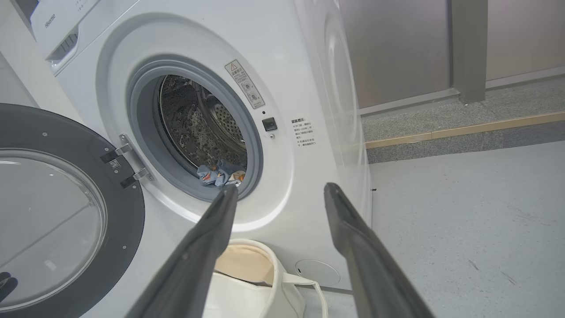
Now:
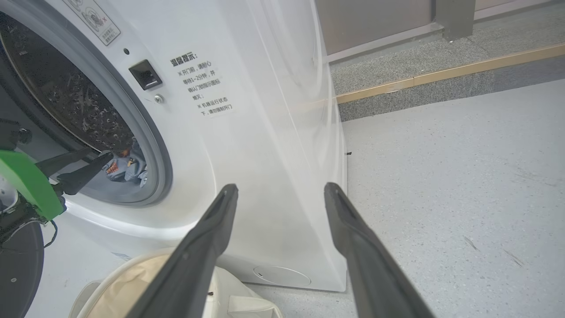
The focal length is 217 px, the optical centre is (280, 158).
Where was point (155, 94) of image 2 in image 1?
[270, 133]
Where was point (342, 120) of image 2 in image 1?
[369, 162]
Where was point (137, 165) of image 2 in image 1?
[224, 177]
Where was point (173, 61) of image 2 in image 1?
[292, 120]
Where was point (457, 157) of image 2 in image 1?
[468, 199]
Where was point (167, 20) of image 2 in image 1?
[295, 105]
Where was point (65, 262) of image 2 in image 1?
hidden
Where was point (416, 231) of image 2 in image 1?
[428, 254]
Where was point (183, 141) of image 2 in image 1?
[277, 159]
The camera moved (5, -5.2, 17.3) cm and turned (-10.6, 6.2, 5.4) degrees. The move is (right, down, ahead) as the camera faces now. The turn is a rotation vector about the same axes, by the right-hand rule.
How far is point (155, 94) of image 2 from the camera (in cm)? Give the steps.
In image 1: (270, 133)
Lens distortion: small
With the camera's turn undone = (270, 133) rotated by (10.6, -6.2, -5.4) degrees = (241, 93)
Shift in x = 241 - 155 = 86 px
Pixels from centre = 241 - 280 = -39 px
Depth = (focal length * move right - pixels from centre * move ahead) / shift = (217 * 5 - (-39) * 17.3) / 86 = (1085 - (-674.7)) / 86 = 1759.7 / 86 = 20.5 cm
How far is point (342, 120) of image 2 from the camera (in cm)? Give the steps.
In image 1: (369, 162)
Lens distortion: small
With the camera's turn undone = (369, 162) rotated by (10.6, -6.2, -5.4) degrees = (342, 115)
Shift in y = 115 - 120 = -5 px, too small to triangulate
Depth ≈ 85.3 cm
